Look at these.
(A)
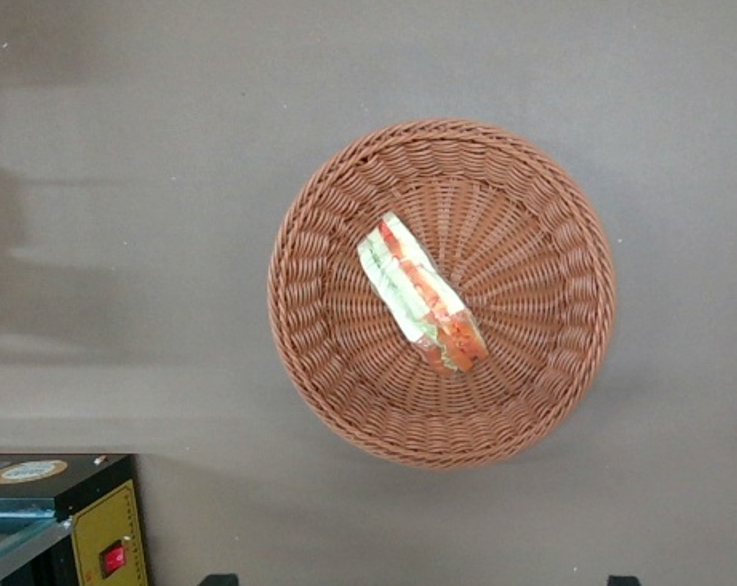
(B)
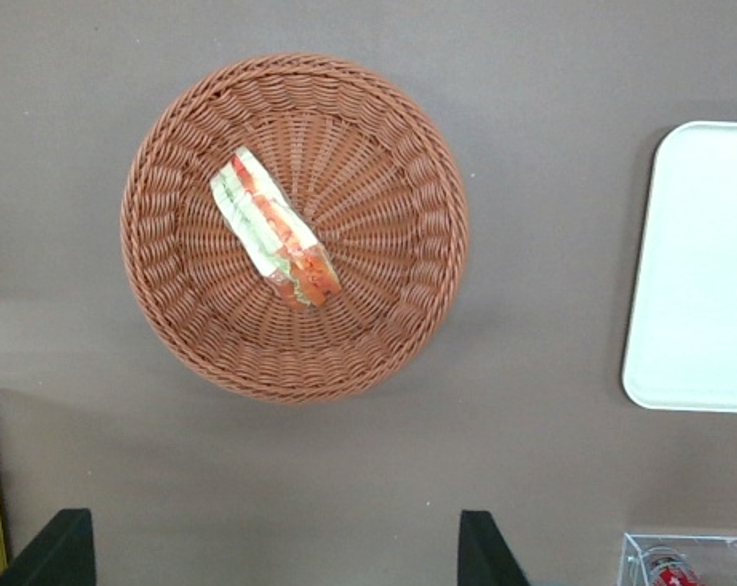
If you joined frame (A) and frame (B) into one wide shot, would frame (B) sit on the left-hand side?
No
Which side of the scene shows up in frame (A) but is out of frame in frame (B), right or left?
Left
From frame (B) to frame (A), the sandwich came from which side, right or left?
Left
